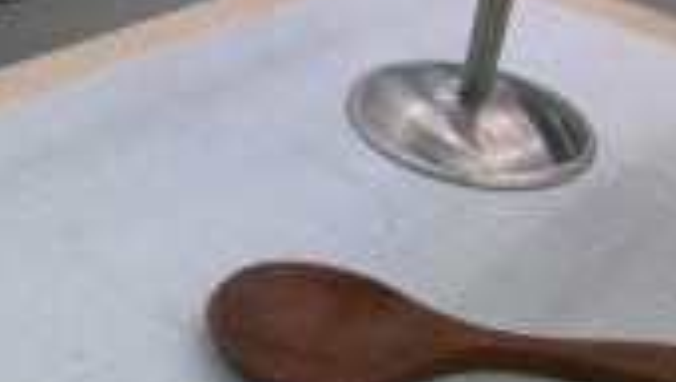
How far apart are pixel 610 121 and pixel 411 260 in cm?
21.1

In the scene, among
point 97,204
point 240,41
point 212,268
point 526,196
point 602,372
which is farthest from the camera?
point 240,41

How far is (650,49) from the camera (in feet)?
2.217

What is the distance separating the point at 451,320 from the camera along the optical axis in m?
0.387

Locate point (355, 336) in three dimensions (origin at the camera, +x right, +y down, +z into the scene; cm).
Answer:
(0.6, 6.0, 37.5)

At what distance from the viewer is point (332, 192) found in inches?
18.65

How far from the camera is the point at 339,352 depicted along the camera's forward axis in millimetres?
367

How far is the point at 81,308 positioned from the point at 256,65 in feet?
0.830

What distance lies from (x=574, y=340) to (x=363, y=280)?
0.089 meters

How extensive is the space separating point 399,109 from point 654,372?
0.225 m

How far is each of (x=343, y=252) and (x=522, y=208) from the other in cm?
11.0

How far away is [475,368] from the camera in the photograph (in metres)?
0.382

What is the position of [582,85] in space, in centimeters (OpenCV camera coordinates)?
(16.2, -7.3, 61.3)

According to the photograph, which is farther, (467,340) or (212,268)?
(212,268)

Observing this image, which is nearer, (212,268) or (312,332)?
(312,332)

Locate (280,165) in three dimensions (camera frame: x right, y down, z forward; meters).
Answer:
(-0.034, -0.015, 0.489)

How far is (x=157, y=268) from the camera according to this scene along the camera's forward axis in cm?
40.6

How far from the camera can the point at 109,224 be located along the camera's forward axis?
0.426 meters

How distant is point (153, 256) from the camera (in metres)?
0.412

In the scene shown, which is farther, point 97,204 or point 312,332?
point 97,204

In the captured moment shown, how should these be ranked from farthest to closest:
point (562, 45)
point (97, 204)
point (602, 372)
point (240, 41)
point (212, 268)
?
point (562, 45) > point (240, 41) > point (97, 204) > point (212, 268) > point (602, 372)

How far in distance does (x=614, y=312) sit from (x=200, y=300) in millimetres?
189

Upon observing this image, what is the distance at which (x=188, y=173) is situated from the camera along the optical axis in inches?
18.60
